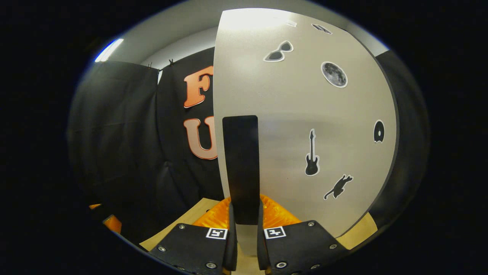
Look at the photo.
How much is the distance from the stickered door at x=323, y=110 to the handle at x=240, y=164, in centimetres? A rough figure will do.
13 centimetres
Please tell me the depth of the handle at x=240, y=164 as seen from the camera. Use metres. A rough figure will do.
0.12 metres
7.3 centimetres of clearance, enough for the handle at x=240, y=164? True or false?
true
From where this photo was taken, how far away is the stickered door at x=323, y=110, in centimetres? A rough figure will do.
13 centimetres
